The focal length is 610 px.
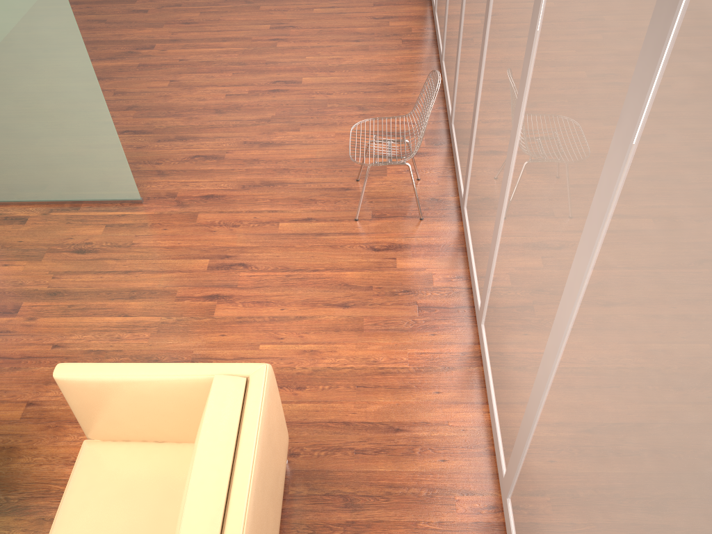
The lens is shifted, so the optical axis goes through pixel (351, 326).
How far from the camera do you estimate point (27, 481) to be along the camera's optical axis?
2.99 meters

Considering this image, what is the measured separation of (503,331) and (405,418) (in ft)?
2.29

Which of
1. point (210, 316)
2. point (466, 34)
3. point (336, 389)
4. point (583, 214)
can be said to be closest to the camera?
point (583, 214)

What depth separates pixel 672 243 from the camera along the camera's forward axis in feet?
3.88

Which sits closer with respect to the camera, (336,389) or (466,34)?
(336,389)

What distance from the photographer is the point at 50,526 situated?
2.84m

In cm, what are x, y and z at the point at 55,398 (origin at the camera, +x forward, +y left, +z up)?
(331, 160, -39)

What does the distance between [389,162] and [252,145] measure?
4.61 feet

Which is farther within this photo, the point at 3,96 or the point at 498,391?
the point at 3,96

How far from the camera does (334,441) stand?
121 inches

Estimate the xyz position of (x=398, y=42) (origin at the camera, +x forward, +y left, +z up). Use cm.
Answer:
(591, -46, 274)

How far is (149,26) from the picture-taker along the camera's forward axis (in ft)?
20.9

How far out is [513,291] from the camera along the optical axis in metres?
2.59

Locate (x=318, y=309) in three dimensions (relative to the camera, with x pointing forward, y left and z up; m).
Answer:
(3.67, 0.20, 0.10)

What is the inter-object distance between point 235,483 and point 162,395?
0.58m

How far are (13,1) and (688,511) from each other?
3.97 metres

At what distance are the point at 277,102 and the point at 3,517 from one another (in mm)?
3820

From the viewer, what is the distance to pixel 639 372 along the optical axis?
134cm

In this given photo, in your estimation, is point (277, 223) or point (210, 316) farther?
point (277, 223)

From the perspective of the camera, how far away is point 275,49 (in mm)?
5906

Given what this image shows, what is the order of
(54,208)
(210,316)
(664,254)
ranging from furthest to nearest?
(54,208) > (210,316) > (664,254)

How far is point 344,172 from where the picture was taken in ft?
15.0

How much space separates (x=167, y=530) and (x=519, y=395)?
149 centimetres
